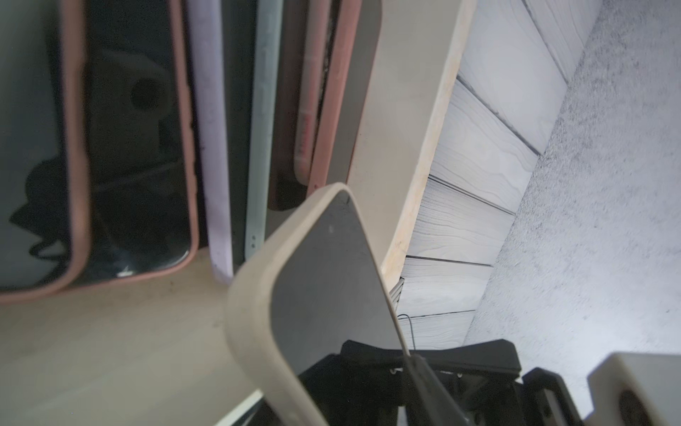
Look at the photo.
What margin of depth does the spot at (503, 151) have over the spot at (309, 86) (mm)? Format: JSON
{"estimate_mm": 413}

